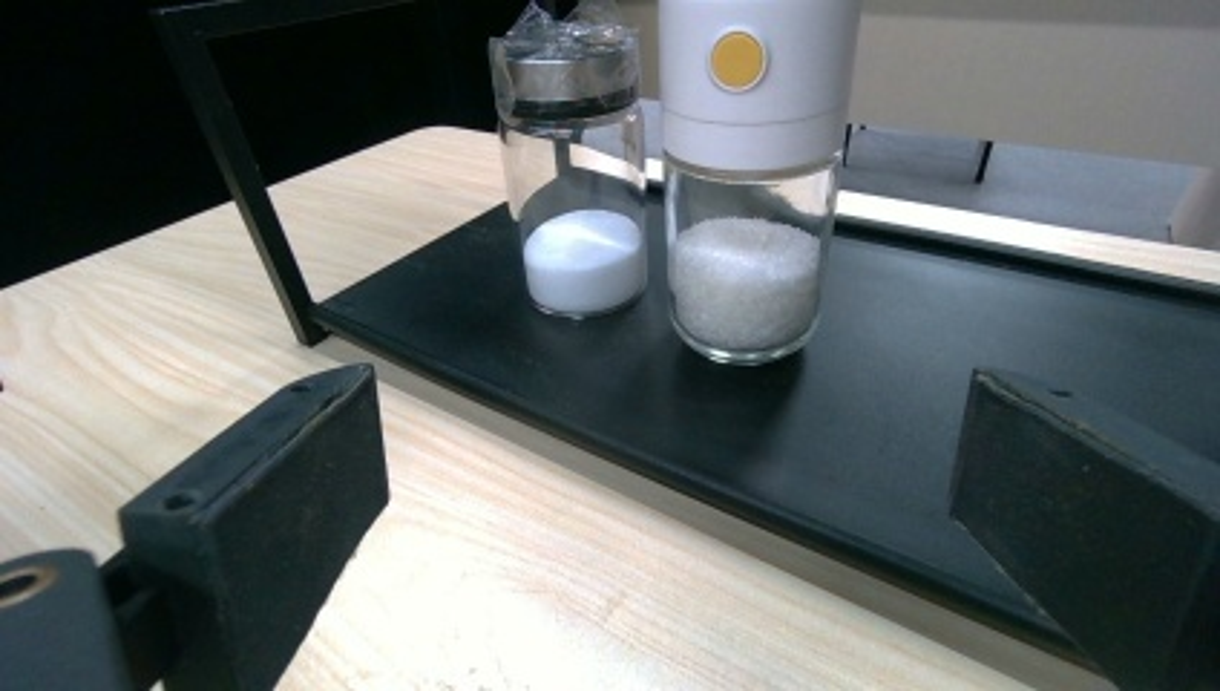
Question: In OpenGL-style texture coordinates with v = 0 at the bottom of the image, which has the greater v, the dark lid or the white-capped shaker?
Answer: the dark lid

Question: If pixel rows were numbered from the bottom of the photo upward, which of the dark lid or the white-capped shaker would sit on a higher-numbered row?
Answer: the dark lid

